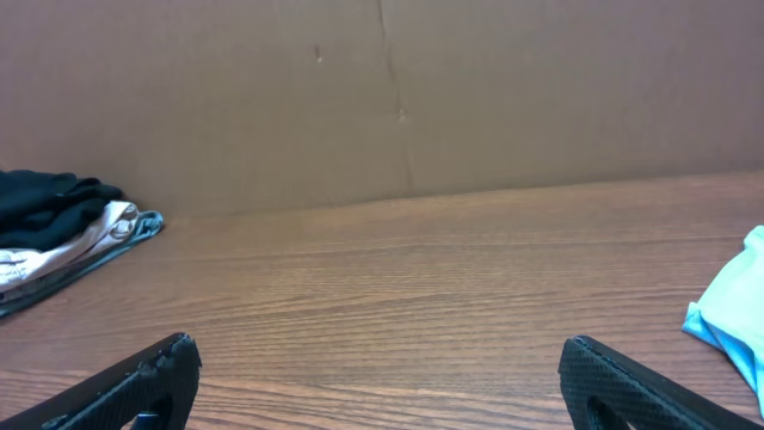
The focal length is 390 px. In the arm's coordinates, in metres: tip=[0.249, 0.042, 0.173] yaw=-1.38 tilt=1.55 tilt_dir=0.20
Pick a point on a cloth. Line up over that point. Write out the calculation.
Cloth: pixel (725, 317)
Going straight down, the gripper lands: below the image
Error right in the image ≈ 0.235 m
Error up in the image ≈ 0.159 m
Image right, in the arm's axes = (cos(yaw), sin(yaw)) = (cos(-1.38), sin(-1.38)) = (0.190, -0.982)
Image up, in the arm's axes = (-sin(yaw), cos(yaw)) = (0.982, 0.190)
Move = error right · image right + error up · image up = 0.235 · (0.190, -0.982) + 0.159 · (0.982, 0.190) = (0.201, -0.201) m
Target = tip + move = (0.249, 0.042) + (0.201, -0.201) = (0.450, -0.159) m
Length of the move = √(0.201² + (-0.201)²) = 0.284 m
Lined up before the move (within 0.02 m)? 0.284 ≥ 0.02, so no
